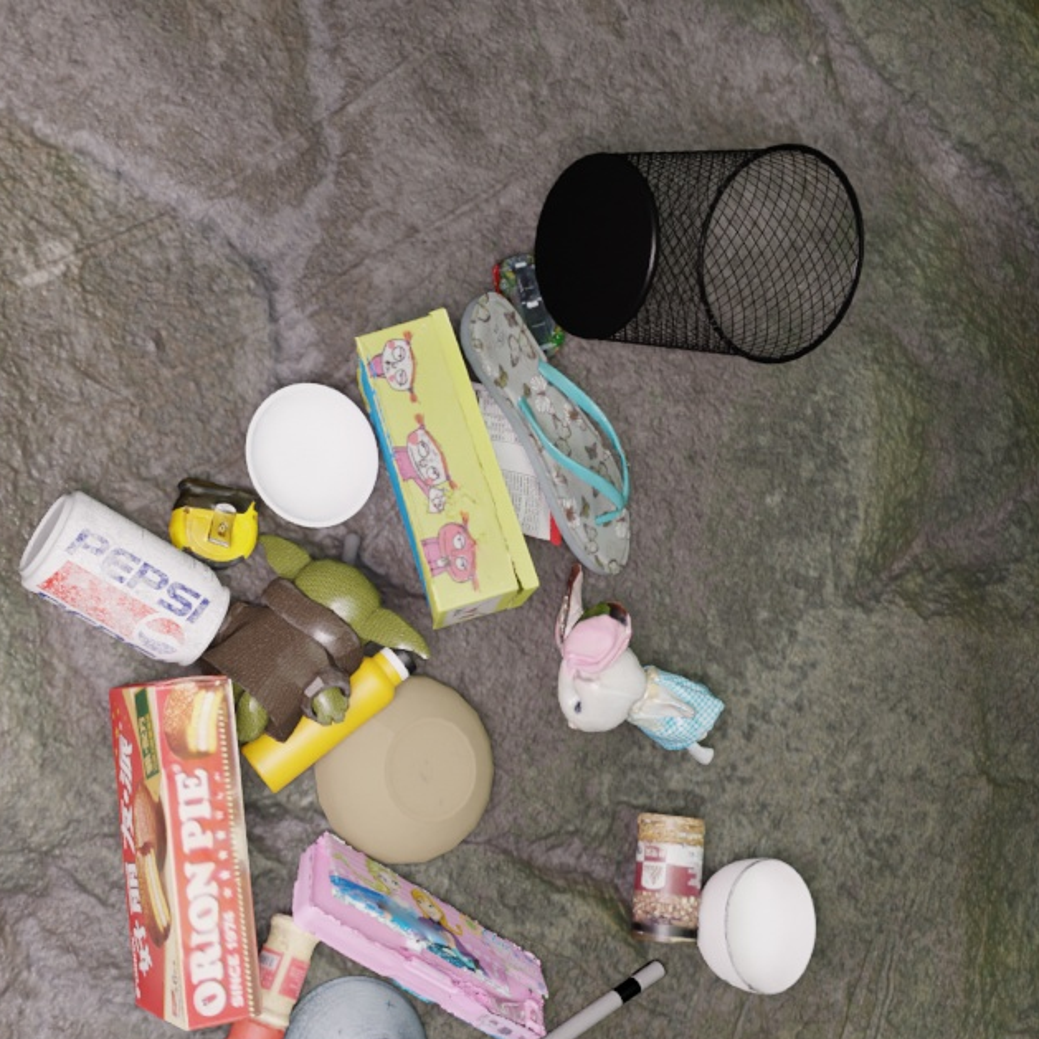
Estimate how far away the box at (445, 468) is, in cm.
115.2
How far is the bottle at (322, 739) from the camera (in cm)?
114.5
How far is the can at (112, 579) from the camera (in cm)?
108.3
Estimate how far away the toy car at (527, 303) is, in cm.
127.3
